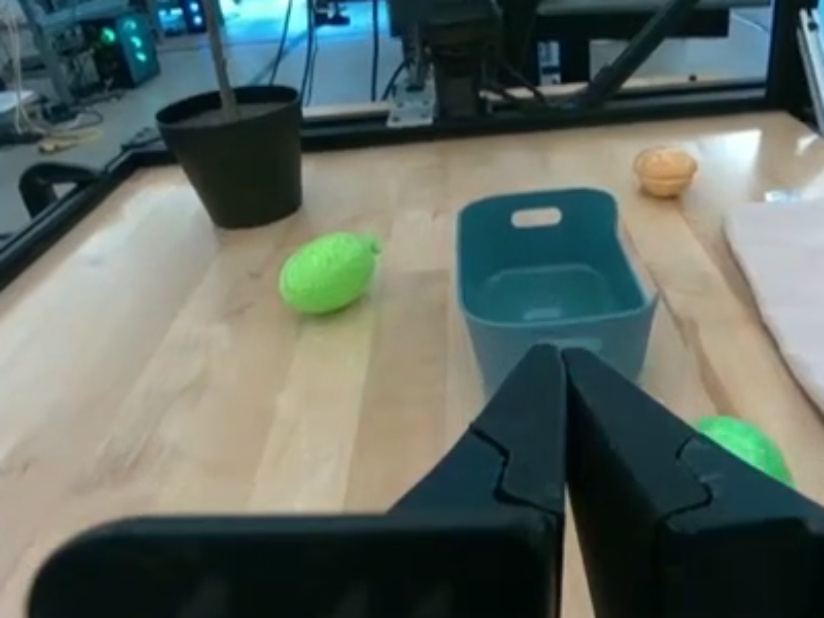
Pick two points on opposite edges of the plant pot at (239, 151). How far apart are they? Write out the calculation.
Real span ≈ 9.6 cm
Edges: (181, 166), (299, 149)
Span in pixels = √((299 − 181)² + (166 − 149)²) = 119 px
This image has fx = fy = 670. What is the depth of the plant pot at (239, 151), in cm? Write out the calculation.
Distance from the camera = focal length × real span ÷ span in pixels = 670 × 9.6 ÷ 119 = 54.1 cm
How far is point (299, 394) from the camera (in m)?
0.383
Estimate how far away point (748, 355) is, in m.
0.381
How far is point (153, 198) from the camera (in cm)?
66.2
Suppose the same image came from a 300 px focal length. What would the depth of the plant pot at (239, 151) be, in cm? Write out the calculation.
Distance from the camera = focal length × real span ÷ span in pixels = 300 × 9.6 ÷ 119 = 24.2 cm
